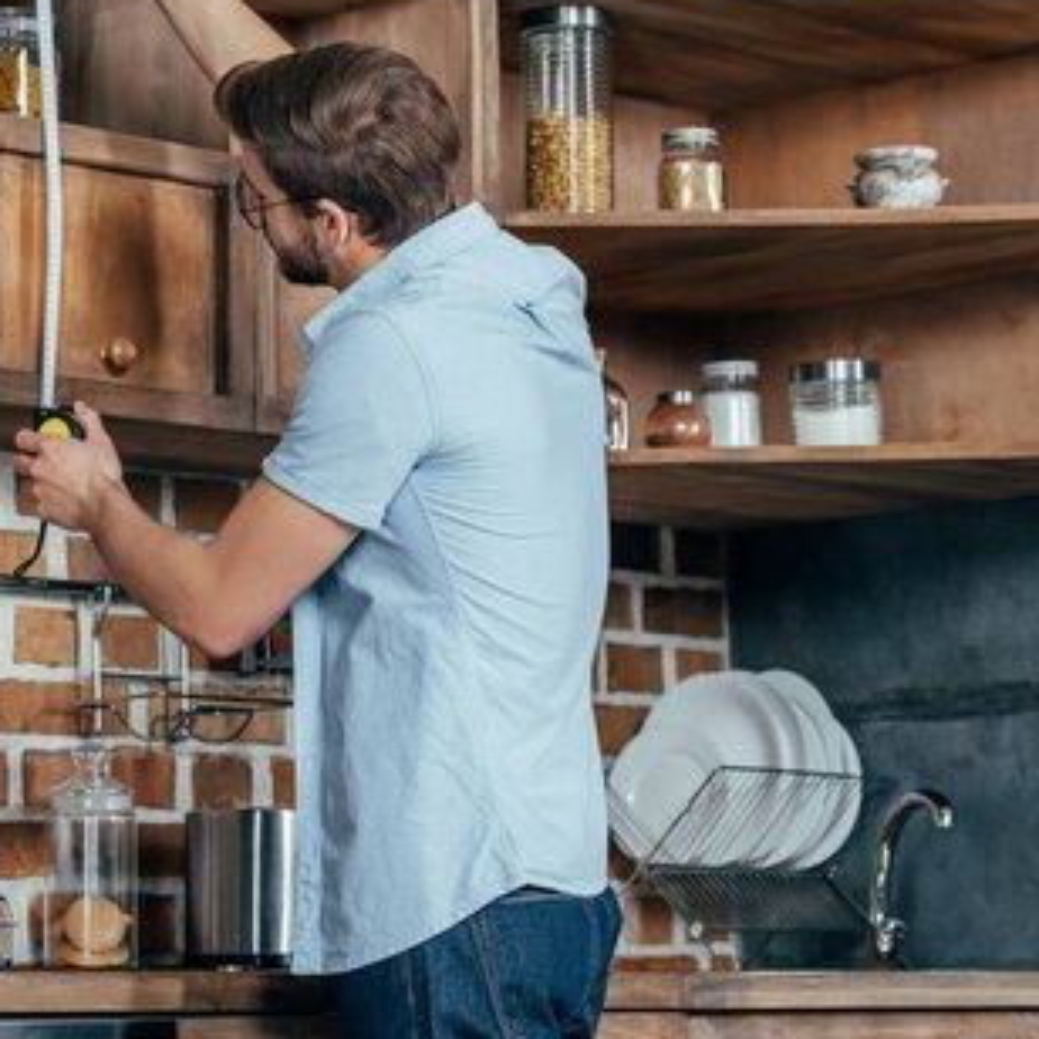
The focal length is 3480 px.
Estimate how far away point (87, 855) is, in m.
3.916
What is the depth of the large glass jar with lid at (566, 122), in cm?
424.2
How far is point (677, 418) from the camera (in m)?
4.316
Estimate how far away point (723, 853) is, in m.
4.535
